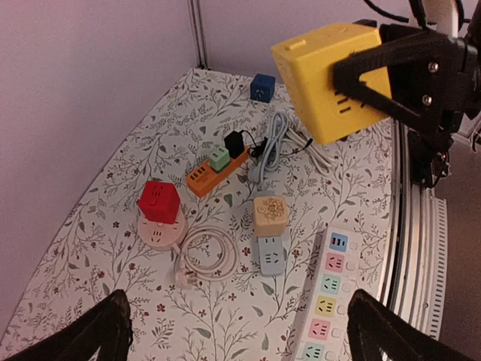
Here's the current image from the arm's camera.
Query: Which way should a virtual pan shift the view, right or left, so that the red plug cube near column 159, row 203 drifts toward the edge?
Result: right
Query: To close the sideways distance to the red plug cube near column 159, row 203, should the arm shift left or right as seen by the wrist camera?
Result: left
